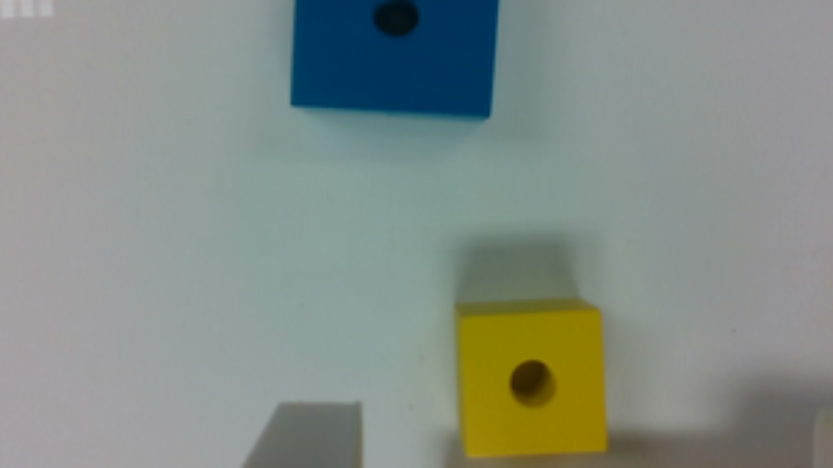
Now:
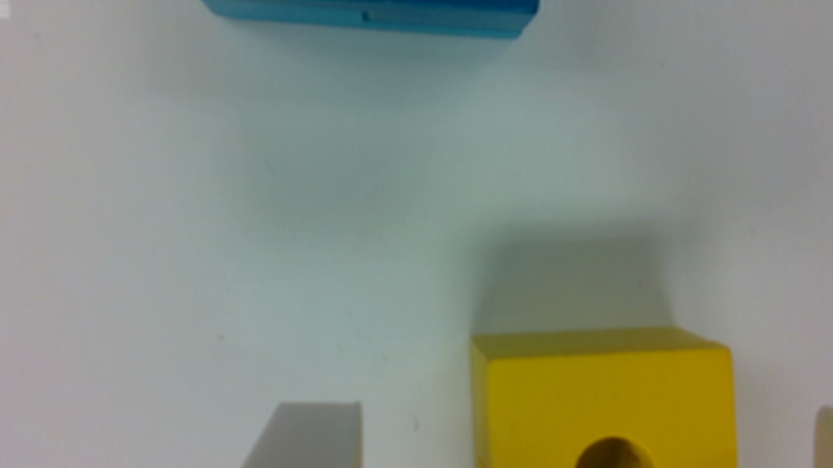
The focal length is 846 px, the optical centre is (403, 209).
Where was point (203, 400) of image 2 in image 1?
[292, 341]
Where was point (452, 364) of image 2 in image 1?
[443, 320]
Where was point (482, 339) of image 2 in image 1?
[460, 305]
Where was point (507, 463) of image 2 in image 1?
[472, 375]
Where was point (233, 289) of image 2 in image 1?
[310, 274]
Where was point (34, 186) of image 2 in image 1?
[190, 212]
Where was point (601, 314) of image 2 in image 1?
[534, 289]
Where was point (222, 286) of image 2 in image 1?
[303, 272]
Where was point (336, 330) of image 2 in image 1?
[372, 299]
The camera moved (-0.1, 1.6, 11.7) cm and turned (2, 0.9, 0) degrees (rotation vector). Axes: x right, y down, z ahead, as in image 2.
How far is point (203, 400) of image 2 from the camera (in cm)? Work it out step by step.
Same point in image 1: (292, 341)
Lens distortion: small
With the camera's turn undone = (292, 341) rotated by (-2, -0.9, 0) degrees = (278, 372)
Parallax in x = 278 - 203 = 75 px
Pixels from centre = 278 - 403 = -125 px
Depth = (focal length × move right - pixels from centre × move ahead) / parallax = (846 × (-0.1) - (-125) × 11.7) / 75 = (-84.6 - (-1462.5)) / 75 = 1377.9 / 75 = 18.4 cm
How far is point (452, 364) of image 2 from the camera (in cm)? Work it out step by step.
Same point in image 1: (443, 320)
Lens distortion: small
With the camera's turn undone = (443, 320) rotated by (-2, -0.9, 0) degrees = (430, 350)
Parallax in x = 430 - 452 = -22 px
Pixels from centre = 430 - 403 = 27 px
Depth = (focal length × move right - pixels from centre × move ahead) / parallax = (846 × (-0.1) - 27 × 11.7) / (-22) = (-84.6 - 315.9) / (-22) = -400.5 / (-22) = 18.2 cm
